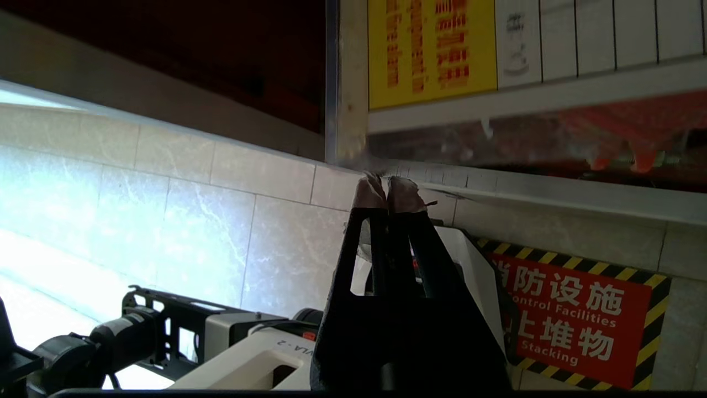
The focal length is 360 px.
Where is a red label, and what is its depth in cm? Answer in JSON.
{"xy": [582, 308], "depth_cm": 107.0}
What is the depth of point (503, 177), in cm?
33.2
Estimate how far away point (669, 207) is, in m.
0.284
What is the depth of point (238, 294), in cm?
179.4
